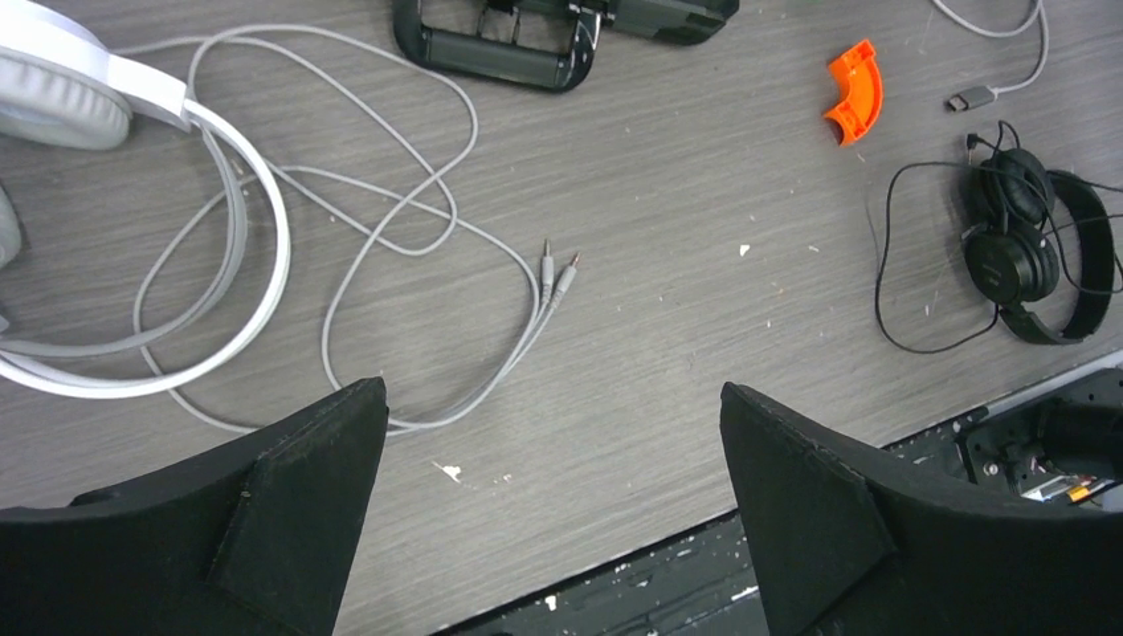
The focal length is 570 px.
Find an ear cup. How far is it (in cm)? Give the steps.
Location: (1019, 168)
Endpoints: (999, 153), (1046, 214)
Size in pixels = sqrt((1046 - 999)^2 + (214 - 153)^2) = 77 px
Physical size ≈ 6.4 cm
Depth = focal length * physical size / size in pixels = 570 * 6.4 / 77 = 47.4 cm
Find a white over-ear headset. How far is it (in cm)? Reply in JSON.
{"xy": [76, 89], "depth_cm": 28.8}
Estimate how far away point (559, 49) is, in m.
0.421
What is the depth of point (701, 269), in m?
0.447
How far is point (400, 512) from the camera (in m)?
0.384
